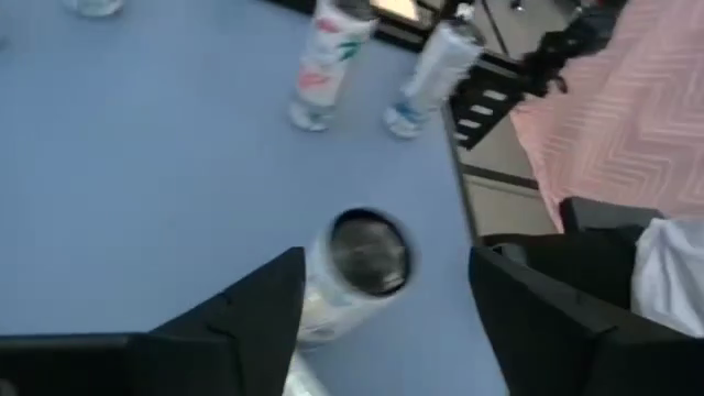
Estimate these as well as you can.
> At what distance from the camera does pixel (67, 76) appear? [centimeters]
I'd say 35.6 centimeters.
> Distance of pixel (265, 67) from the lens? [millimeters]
Pixel (265, 67) sits about 487 millimeters away.
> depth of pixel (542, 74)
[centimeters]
Roughly 69.1 centimeters.
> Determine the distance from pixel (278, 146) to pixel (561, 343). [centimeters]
Straight line: 39.4 centimeters.
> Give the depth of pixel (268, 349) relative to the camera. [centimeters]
Roughly 7.4 centimeters.
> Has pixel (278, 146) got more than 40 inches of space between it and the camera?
nope
